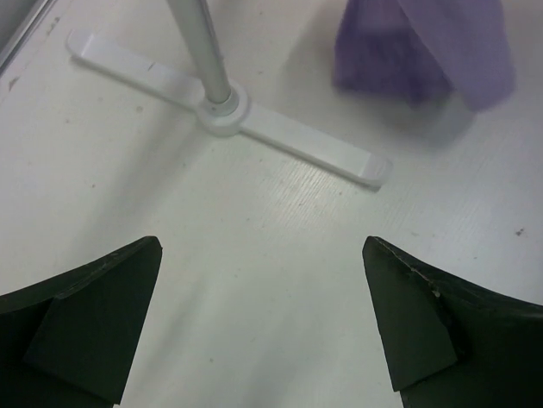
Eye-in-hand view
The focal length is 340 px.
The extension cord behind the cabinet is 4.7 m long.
Camera distance of the table near (262, 323)? In mm, please. Answer in a sentence.
Answer:
I'd say 340 mm.
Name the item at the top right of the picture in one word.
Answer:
Cloth
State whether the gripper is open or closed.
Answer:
The gripper is open.
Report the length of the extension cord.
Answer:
The extension cord is 4.7 m long.
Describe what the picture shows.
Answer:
Two dark gripper fingers reach over a scuffed white surface, with a white post on a long flat foot and a piece of purple fabric near the top.
